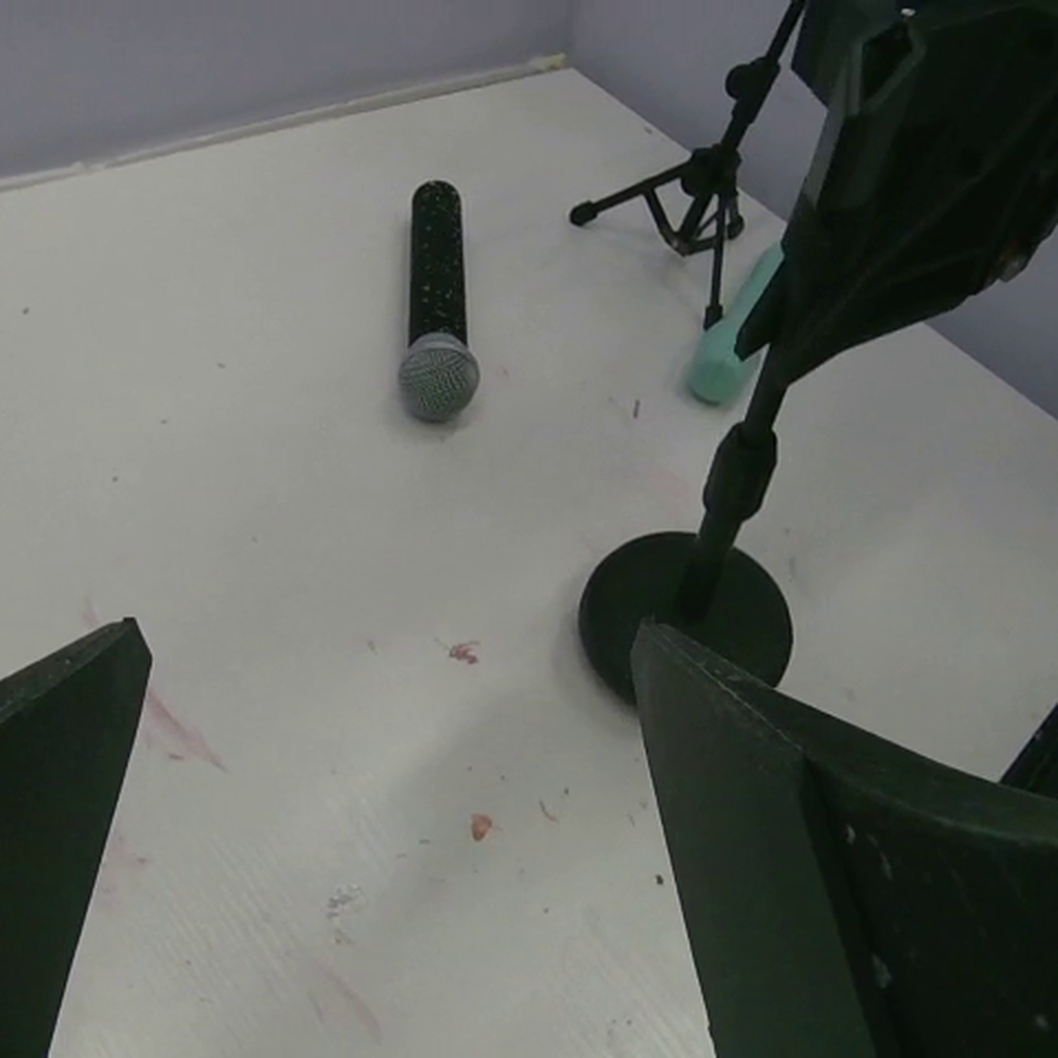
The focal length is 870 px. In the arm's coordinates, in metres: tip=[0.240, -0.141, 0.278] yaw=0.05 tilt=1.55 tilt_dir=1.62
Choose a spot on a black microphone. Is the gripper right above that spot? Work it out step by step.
Black microphone: pixel (435, 369)
Where the gripper would land: (294, 979)
Offset right in the image ≈ 0.052 m
Offset up in the image ≈ 0.331 m
Image right, in the arm's axes = (cos(yaw), sin(yaw)) = (cos(0.05), sin(0.05)) = (0.999, 0.050)
Image up, in the arm's axes = (-sin(yaw), cos(yaw)) = (-0.050, 0.999)
Move = offset right × image right + offset up × image up = 0.052 × (0.999, 0.050) + 0.331 × (-0.050, 0.999) = (0.035, 0.333) m
New position = tip + move = (0.240, -0.141) + (0.035, 0.333) = (0.275, 0.192) m
Distance to move = √(0.035² + 0.333²) = 0.335 m
Lined up (within 0.02 m)? 0.335 ≥ 0.02, so no
